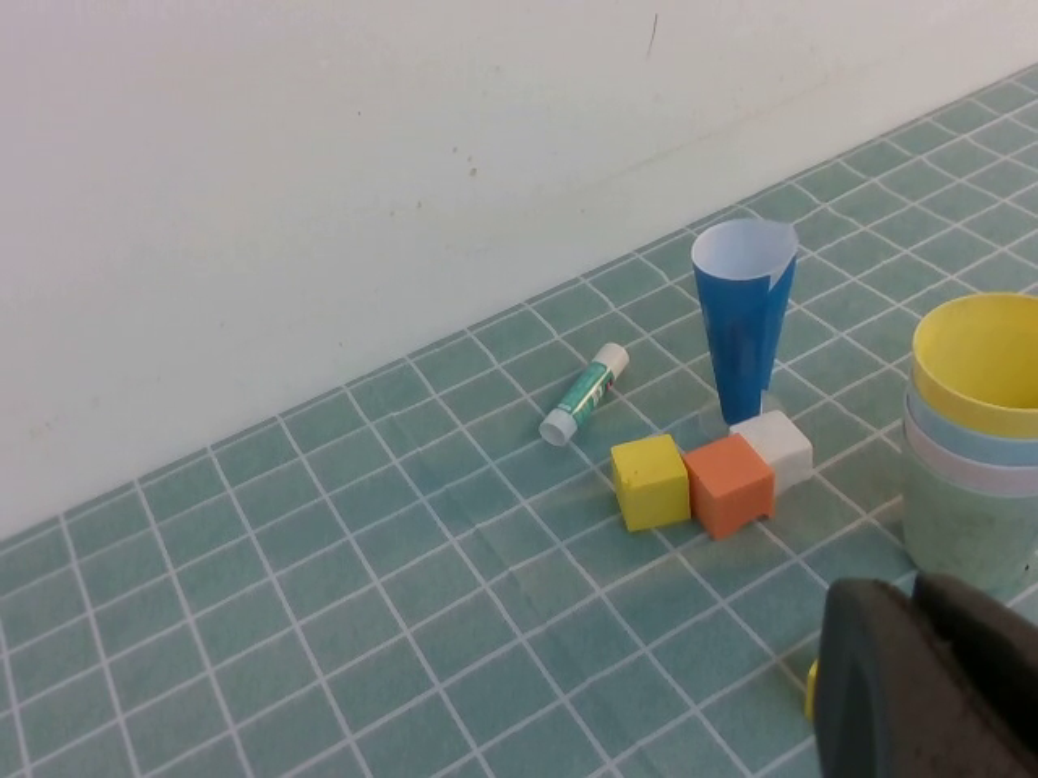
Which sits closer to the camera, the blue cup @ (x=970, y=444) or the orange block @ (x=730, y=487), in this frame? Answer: blue cup
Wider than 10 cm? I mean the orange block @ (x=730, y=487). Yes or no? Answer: No
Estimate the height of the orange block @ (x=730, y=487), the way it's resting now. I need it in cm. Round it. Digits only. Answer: 4
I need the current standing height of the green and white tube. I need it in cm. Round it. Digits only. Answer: 2
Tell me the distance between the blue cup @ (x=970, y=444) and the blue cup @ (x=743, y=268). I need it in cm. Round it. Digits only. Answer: 15
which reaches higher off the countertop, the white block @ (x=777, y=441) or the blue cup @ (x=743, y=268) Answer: blue cup
